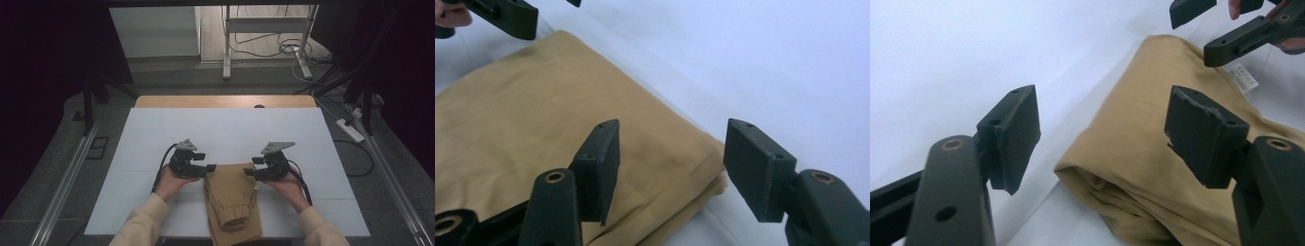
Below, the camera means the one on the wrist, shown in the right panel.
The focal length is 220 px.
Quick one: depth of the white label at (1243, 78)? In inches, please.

About 7.7 inches

